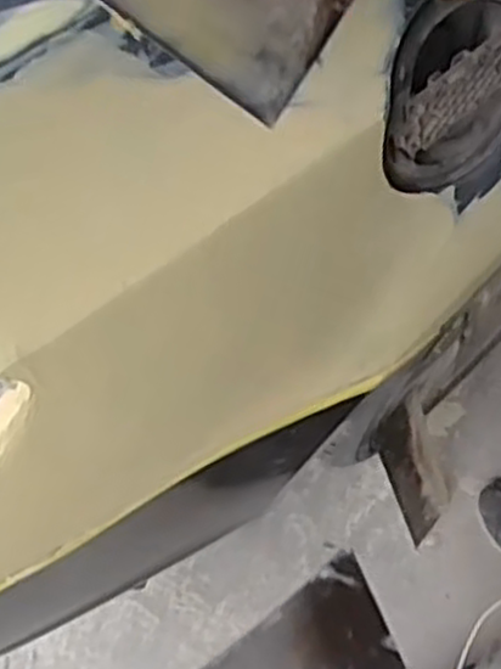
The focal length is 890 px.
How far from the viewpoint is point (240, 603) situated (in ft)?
4.333

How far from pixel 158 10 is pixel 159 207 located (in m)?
0.165

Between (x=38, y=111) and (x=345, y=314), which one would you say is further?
(x=345, y=314)

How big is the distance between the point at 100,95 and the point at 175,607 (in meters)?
0.994

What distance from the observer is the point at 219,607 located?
1.316m

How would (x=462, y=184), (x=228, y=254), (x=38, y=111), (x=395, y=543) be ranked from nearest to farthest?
1. (x=38, y=111)
2. (x=228, y=254)
3. (x=462, y=184)
4. (x=395, y=543)

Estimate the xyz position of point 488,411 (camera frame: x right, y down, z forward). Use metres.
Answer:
(0.382, 0.124, 1.385)

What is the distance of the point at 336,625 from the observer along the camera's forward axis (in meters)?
0.430

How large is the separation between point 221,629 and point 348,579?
920 millimetres

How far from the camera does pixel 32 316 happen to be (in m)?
0.506

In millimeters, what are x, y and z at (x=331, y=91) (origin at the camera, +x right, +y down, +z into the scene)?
(50, -147, 533)

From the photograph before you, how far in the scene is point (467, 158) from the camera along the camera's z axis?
0.658 m

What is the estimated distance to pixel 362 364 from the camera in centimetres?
78.7

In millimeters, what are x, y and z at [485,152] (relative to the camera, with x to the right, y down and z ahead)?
(181, -140, 661)

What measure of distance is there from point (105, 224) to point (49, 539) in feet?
1.073

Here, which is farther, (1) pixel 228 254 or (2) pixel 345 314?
(2) pixel 345 314

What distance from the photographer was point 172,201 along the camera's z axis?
1.673ft

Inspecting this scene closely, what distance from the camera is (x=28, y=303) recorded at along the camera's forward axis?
0.501m

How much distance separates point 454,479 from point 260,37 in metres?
1.064

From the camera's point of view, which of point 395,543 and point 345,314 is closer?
point 345,314

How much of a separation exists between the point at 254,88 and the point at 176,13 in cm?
5.5

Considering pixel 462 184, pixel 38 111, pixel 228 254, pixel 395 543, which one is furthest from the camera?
pixel 395 543

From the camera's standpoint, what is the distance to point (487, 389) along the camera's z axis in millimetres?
1392
